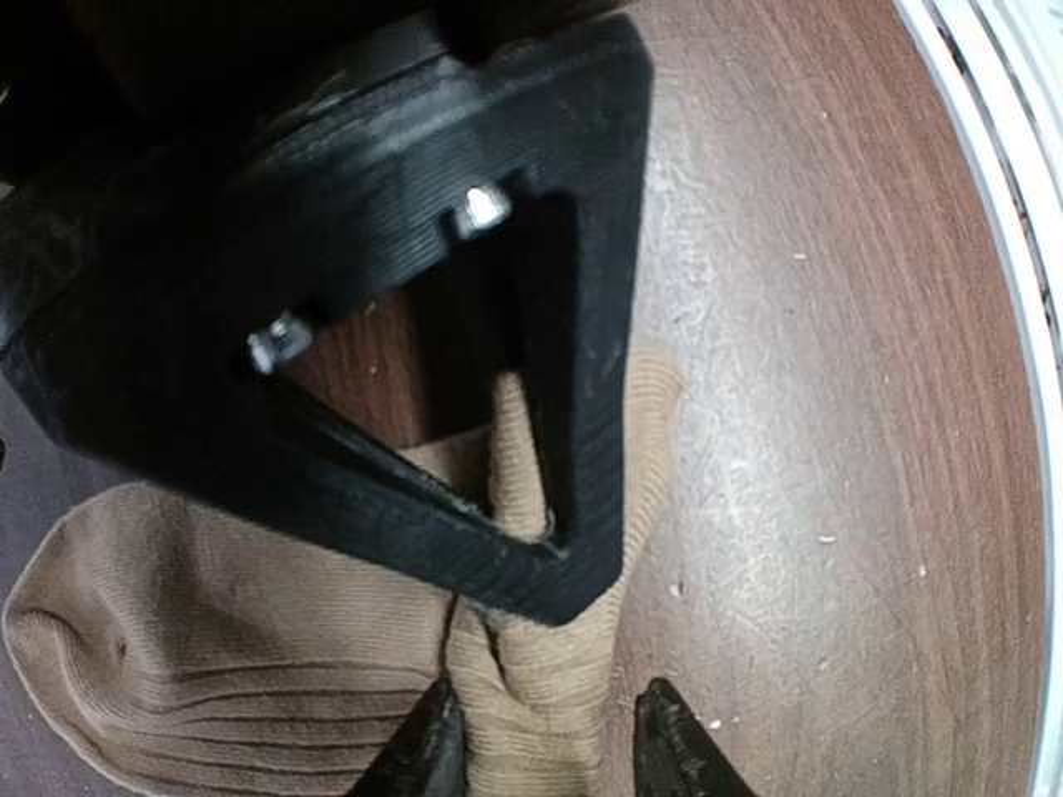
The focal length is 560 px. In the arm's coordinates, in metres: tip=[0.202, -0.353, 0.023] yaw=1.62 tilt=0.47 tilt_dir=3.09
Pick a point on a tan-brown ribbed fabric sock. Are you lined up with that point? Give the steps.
Tan-brown ribbed fabric sock: at (533, 701)
Going straight down, the gripper lands at: (552, 705)
Offset right in the image: about -0.003 m
Offset up in the image: about 0.002 m
Image right, in the arm's axes = (cos(yaw), sin(yaw)) = (cos(1.62), sin(1.62)) = (-0.049, 0.999)
Image up, in the arm's axes = (-sin(yaw), cos(yaw)) = (-0.999, -0.049)
Move = offset right * image right + offset up * image up = -0.003 * (-0.049, 0.999) + 0.002 * (-0.999, -0.049) = (-0.002, -0.003) m
Target = tip + move = (0.202, -0.353) + (-0.002, -0.003) = (0.200, -0.356) m
Distance to move = sqrt((-0.002)^2 + (-0.003)^2) = 0.004 m
Lined up (within 0.02 m)? 0.004 < 0.02, so yes
